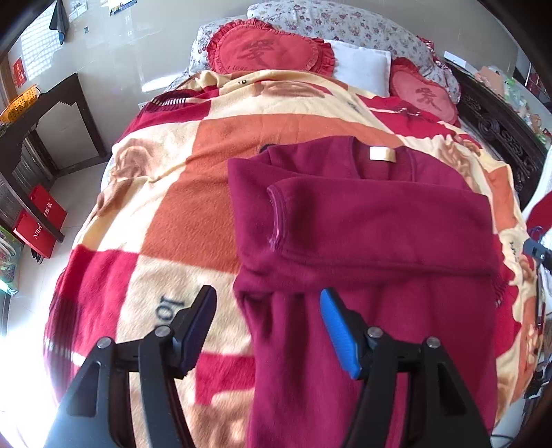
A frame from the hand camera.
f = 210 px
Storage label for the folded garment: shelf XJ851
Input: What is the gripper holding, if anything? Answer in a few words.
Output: nothing, its fingers are open
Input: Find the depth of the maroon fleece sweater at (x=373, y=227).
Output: 8.0 inches
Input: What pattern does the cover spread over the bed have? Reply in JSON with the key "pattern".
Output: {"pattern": "large checks"}
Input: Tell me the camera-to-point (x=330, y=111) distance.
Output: 11.6 inches
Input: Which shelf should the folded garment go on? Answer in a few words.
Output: shelf XJ851
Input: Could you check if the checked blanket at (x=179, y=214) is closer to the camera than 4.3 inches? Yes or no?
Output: no
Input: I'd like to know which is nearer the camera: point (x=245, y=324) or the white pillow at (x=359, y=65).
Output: point (x=245, y=324)
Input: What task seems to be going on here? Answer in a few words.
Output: folding a piece of clothing
